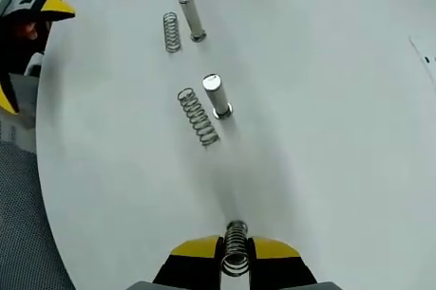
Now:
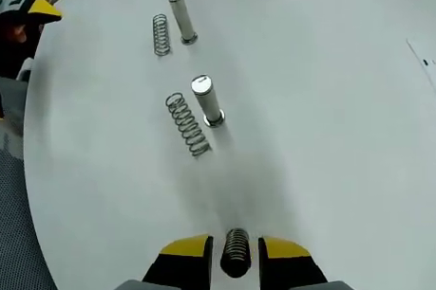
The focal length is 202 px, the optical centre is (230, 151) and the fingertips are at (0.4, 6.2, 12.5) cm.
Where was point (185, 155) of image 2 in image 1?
[195, 145]
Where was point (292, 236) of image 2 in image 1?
[293, 231]
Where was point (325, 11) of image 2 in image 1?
[328, 10]
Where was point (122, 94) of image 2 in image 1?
[134, 88]
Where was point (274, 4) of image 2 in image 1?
[279, 2]
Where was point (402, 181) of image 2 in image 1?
[399, 180]
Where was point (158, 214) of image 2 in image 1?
[169, 204]
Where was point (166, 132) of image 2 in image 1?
[178, 124]
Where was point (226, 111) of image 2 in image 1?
[233, 104]
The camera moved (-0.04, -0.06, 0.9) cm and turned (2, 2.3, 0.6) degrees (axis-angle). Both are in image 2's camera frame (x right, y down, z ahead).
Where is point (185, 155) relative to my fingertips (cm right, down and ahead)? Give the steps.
Same point in image 1: (195, 145)
Lens distortion: small
With the camera's turn undone = (195, 145) rotated by (-2, -2.3, -0.6) degrees = (187, 152)
Disparity in y = 152 - 155 = -3 px, too small to triangulate
Estimated depth ≈ 15.3 cm
Right of the camera = (x - centre x) * depth / focal length = (185 - 230) * 15.3 / 202 = -3.4 cm
Down from the camera = (y - centre y) * depth / focal length = (155 - 151) * 15.3 / 202 = 0.3 cm
Offset = (right, down, depth) - fingertips = (-3.4, 0.3, 15.3) - (0.4, 6.2, 12.5) = (-3.8, -5.9, 2.8) cm
Would closing now pinch that exact spot? no
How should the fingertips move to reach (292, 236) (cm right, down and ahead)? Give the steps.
Same point in image 1: (293, 231)
Lens distortion: too large to triangulate
Estimated depth ≈ 14.0 cm
Right of the camera ≈ 4.7 cm
Down from the camera ≈ 6.5 cm
Offset = (right, down, depth) - fingertips = (4.7, 6.5, 14.0) - (0.4, 6.2, 12.5) = (4.3, 0.3, 1.5) cm
Would closing now pinch that exact spot? maybe
